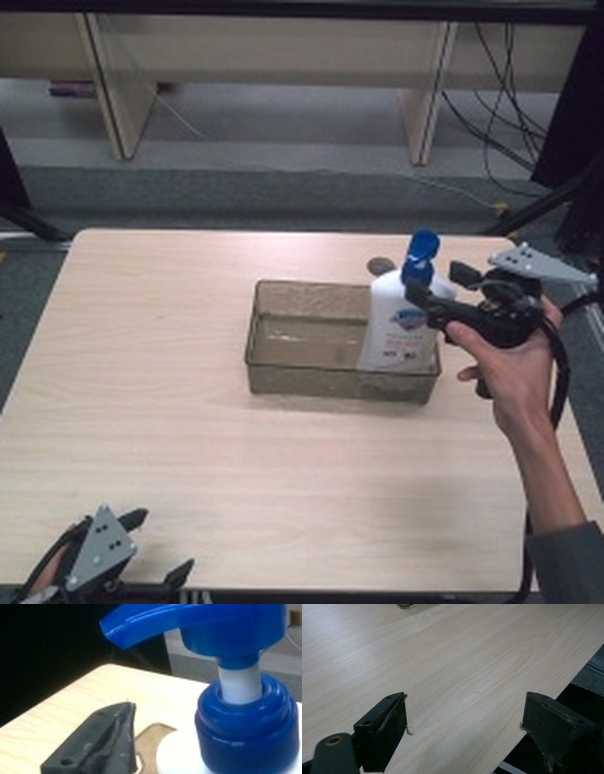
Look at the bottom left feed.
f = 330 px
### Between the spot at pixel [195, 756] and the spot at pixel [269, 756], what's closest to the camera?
the spot at pixel [269, 756]

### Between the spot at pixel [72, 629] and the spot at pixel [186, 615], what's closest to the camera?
the spot at pixel [186, 615]

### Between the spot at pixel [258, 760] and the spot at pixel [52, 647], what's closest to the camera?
the spot at pixel [258, 760]

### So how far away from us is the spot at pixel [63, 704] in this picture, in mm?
~647 millimeters

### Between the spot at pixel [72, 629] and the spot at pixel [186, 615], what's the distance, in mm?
~1480 millimeters

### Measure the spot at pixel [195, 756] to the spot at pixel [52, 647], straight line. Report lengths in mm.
~1412 millimeters

